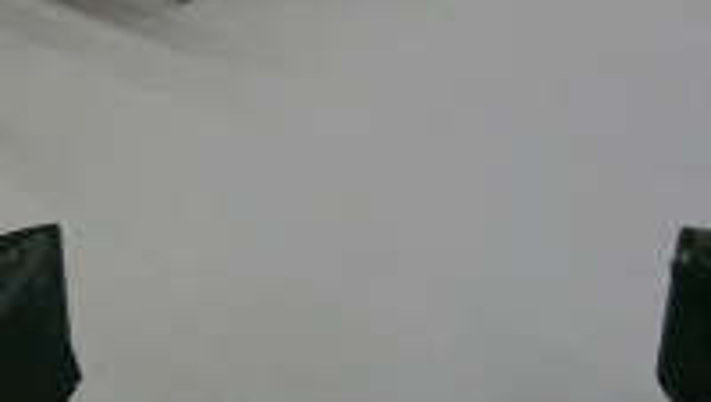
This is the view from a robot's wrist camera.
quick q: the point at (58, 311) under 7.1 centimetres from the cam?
No
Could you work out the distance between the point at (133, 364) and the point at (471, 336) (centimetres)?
7.4
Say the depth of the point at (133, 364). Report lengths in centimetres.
16.4
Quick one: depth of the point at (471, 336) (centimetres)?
17.0
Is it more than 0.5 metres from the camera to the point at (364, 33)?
No
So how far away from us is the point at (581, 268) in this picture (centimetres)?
18.3
